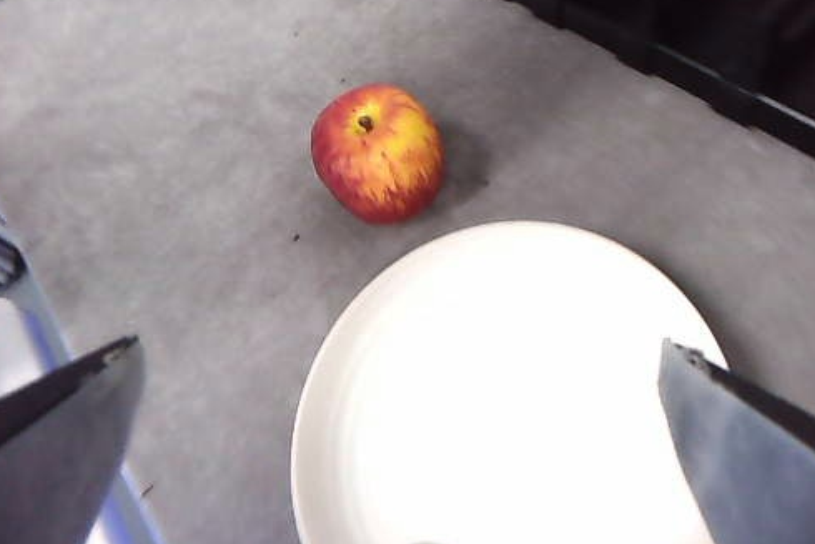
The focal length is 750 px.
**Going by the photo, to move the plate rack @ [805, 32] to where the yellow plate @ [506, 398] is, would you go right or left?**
left

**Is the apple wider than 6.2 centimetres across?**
Yes.

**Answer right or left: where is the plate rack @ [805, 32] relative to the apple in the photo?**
right

